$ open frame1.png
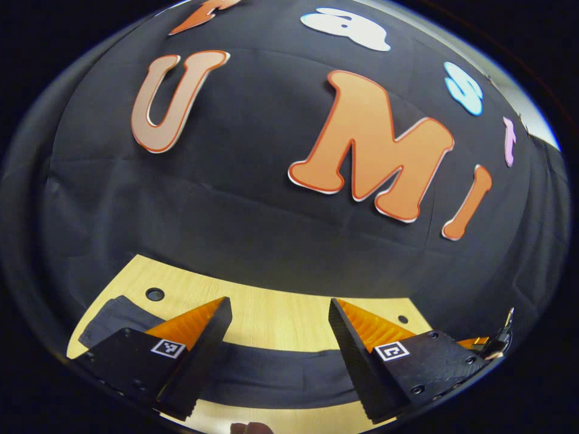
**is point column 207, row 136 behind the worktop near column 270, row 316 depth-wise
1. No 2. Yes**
1

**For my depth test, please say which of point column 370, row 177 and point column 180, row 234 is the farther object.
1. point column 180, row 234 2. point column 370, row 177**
1

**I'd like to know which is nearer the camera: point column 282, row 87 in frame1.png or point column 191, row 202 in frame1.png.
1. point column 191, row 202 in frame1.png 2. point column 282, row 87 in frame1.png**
2

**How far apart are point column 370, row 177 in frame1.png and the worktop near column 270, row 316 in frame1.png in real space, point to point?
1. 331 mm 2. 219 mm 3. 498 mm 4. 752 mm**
3

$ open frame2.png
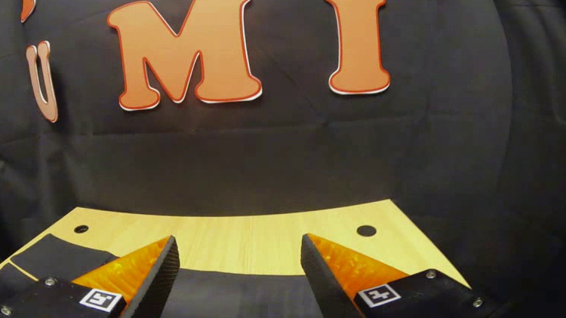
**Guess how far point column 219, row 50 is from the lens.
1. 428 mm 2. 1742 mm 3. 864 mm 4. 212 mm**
1

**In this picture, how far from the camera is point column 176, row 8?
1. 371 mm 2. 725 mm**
1

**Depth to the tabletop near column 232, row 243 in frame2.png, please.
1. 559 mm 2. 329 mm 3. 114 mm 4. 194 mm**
1

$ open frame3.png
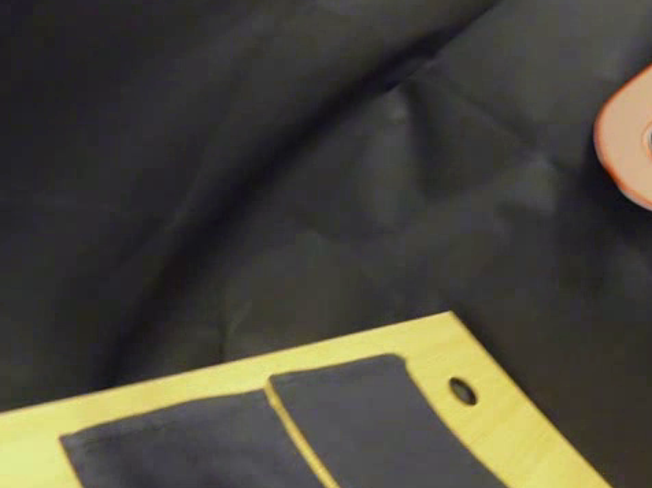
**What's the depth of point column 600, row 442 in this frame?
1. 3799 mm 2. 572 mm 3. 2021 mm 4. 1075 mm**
2

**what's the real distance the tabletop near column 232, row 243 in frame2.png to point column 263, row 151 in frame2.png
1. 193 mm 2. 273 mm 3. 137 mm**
2

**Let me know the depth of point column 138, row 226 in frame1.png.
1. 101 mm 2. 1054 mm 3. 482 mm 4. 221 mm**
3

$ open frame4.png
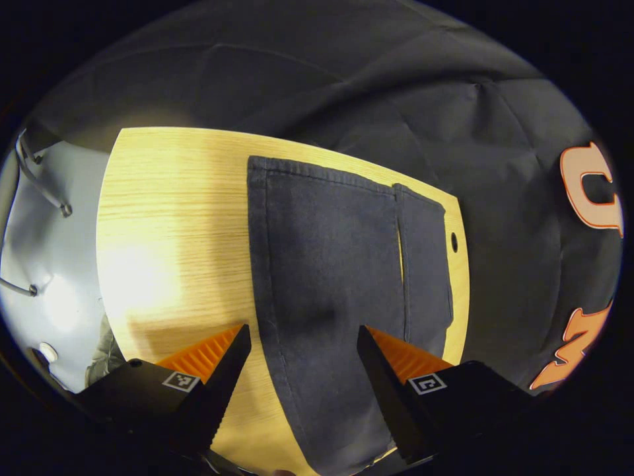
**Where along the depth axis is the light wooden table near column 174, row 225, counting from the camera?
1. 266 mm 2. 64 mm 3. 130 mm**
3

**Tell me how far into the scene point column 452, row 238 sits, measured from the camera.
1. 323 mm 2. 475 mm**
2

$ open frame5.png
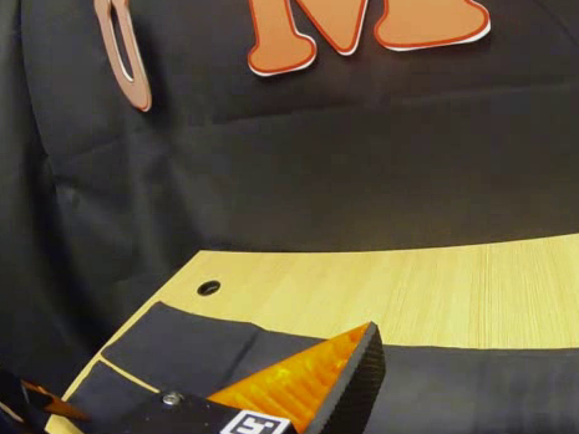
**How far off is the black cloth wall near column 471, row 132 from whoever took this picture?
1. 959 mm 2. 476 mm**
2

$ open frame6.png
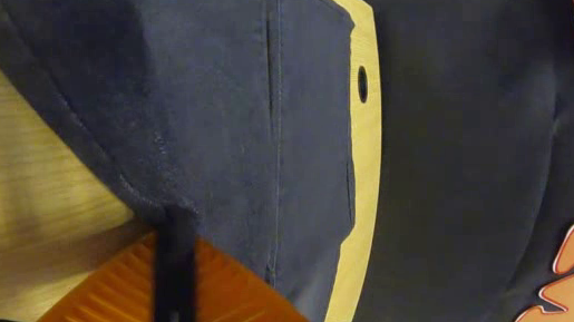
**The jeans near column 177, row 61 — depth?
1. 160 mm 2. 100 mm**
1

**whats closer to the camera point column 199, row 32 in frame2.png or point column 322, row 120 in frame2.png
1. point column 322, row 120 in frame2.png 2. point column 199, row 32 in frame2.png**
2

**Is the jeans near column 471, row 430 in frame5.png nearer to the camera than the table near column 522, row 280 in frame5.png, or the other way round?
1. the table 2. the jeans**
2

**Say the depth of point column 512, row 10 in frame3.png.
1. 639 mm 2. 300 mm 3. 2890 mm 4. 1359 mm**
1

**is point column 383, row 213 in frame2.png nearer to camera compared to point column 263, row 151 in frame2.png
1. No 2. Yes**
1

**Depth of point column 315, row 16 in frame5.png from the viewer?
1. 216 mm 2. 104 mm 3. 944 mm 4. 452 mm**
4

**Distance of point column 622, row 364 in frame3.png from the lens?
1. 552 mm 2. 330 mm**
1

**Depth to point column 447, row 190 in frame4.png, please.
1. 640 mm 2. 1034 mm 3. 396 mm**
1

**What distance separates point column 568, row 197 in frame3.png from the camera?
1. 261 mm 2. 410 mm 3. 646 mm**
3

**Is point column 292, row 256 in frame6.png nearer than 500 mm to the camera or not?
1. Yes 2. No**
1

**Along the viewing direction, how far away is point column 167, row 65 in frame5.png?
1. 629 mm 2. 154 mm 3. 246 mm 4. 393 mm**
1

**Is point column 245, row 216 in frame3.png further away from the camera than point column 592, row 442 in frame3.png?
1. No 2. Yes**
2

